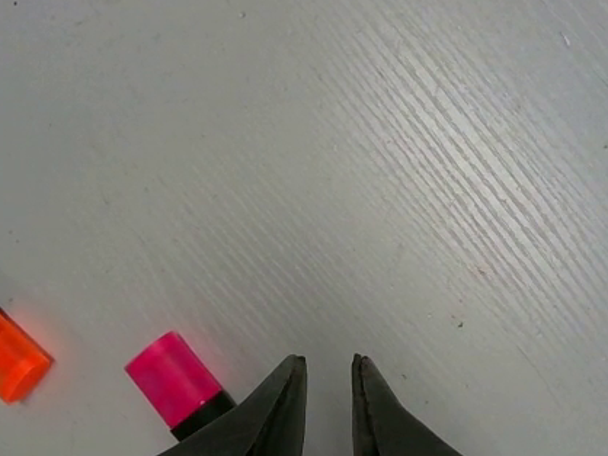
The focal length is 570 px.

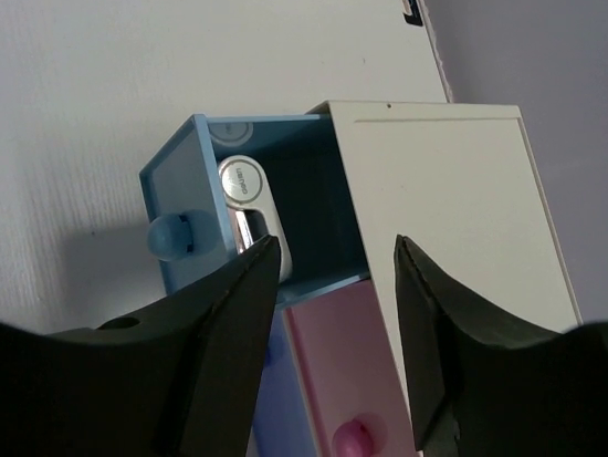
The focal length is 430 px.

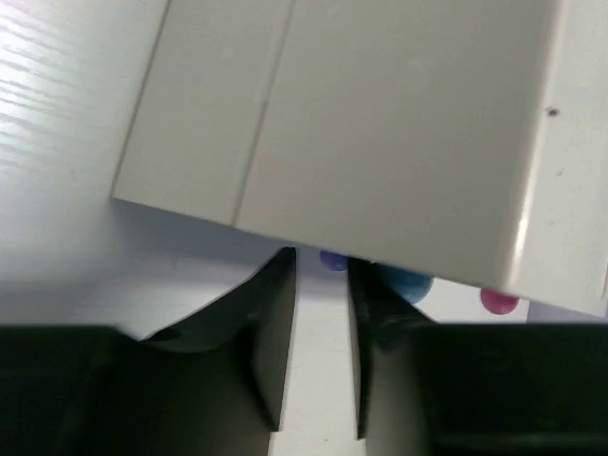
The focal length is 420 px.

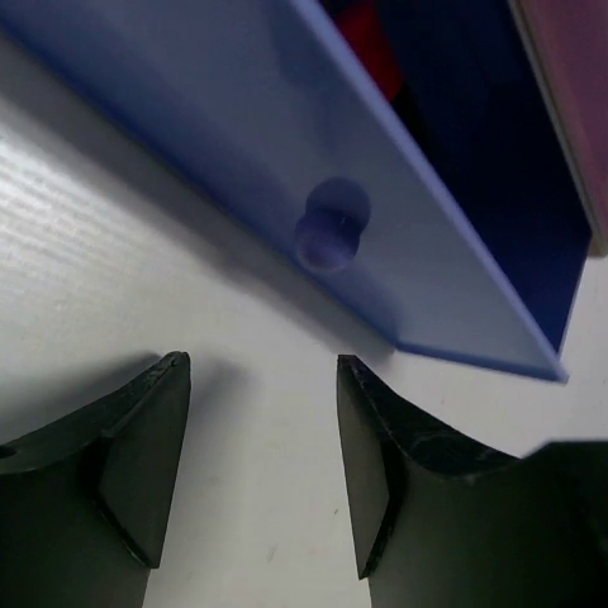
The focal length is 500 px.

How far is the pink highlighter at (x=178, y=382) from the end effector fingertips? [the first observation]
10.2 centimetres

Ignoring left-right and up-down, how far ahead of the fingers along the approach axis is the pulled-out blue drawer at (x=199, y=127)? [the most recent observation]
3.7 centimetres

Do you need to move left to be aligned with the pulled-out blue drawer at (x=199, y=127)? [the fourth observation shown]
yep

